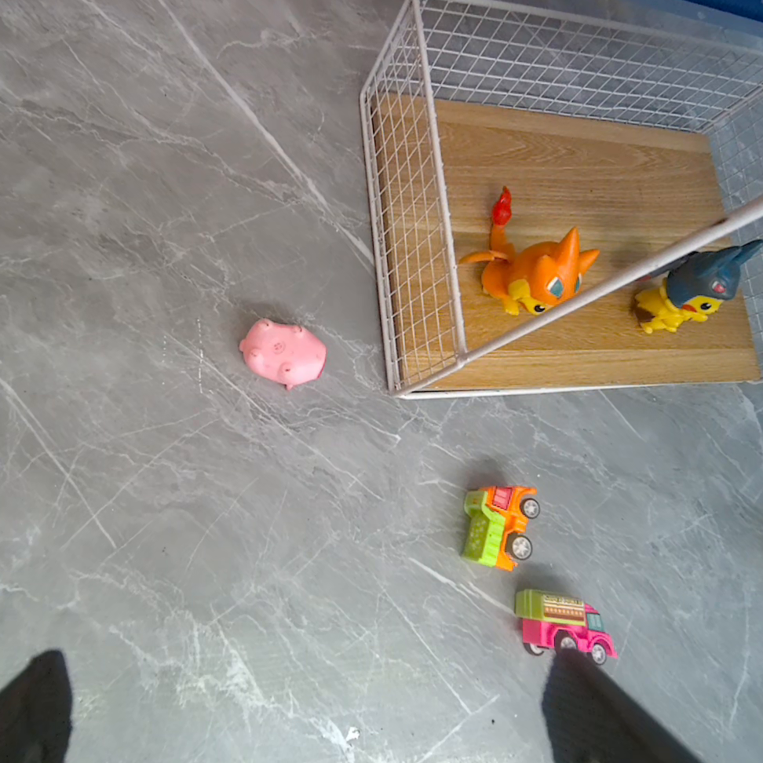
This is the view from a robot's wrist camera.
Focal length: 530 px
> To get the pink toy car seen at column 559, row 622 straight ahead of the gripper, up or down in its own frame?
Move down.
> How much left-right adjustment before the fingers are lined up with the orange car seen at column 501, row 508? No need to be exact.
That's 11 centimeters right.
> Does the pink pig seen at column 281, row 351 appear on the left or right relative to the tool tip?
Left, that's it.
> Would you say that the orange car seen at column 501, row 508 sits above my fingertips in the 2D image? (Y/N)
Y.
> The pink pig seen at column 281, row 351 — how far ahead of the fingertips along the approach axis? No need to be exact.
20 centimeters in the pointing direction.
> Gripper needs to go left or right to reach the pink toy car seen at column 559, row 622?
right
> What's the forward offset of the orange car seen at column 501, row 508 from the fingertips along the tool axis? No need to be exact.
About 18 centimeters.
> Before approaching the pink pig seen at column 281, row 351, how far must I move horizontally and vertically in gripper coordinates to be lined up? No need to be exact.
The gripper should go 1 centimeter left and 3 centimeters down.
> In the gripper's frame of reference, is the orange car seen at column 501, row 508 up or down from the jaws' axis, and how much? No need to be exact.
It's 11 centimeters down.
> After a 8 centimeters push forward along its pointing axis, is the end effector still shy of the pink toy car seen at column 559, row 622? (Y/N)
Y
